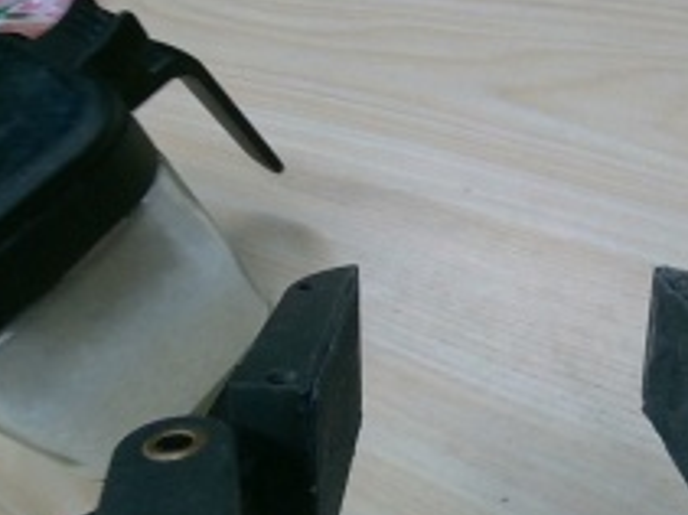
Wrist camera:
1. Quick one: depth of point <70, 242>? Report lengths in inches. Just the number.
6.1
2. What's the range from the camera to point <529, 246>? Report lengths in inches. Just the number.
8.0
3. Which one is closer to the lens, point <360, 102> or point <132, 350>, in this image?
point <132, 350>
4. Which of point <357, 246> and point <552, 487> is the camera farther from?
point <357, 246>
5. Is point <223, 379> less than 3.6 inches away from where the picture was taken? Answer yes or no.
No.
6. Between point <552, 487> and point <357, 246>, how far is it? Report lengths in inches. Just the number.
3.9
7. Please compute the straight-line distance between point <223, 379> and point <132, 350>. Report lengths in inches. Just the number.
1.3
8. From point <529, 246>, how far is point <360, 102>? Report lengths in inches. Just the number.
3.8
